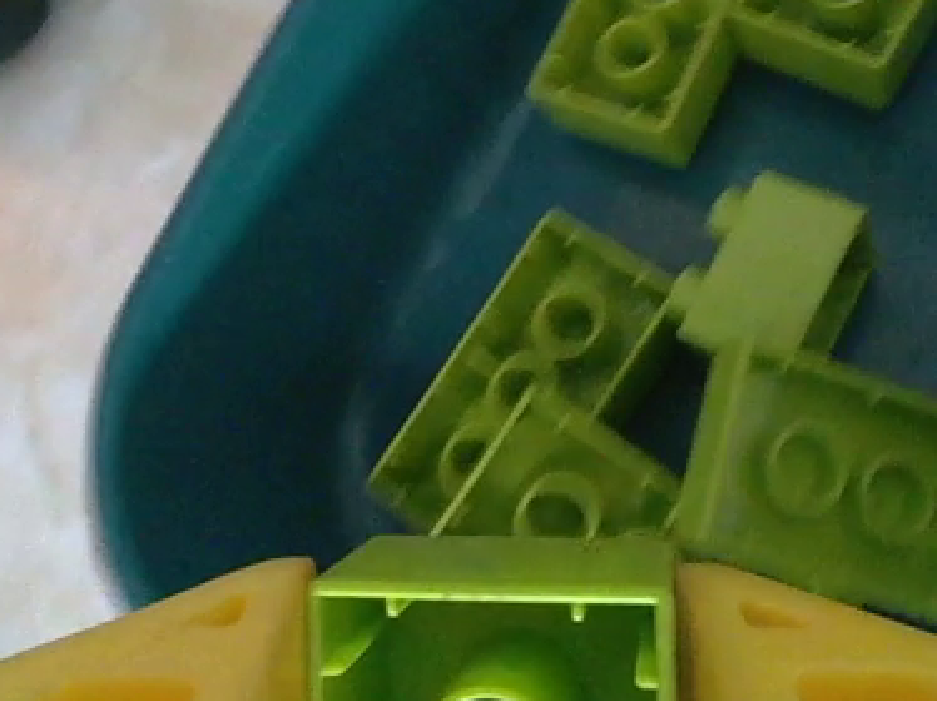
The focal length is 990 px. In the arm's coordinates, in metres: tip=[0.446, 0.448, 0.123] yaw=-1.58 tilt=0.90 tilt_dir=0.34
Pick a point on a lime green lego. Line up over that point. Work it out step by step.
Lime green lego: pixel (494, 672)
Where the gripper would land: (493, 615)
Gap right in the image ≈ 0.004 m
Gap up in the image ≈ -0.005 m
Image right, in the arm's axes = (cos(yaw), sin(yaw)) = (cos(-1.58), sin(-1.58)) = (-0.009, -1.000)
Image up, in the arm's axes = (-sin(yaw), cos(yaw)) = (1.000, -0.009)
Move = gap right × image right + gap up × image up = 0.004 × (-0.009, -1.000) + (-0.005) × (1.000, -0.009) = (-0.005, -0.004) m
Target = tip + move = (0.446, 0.448) + (-0.005, -0.004) = (0.441, 0.444) m
Distance to move = √((-0.005)² + (-0.004)²) = 0.006 m
Lined up before the move (within 0.02 m)? 0.006 < 0.02, so yes
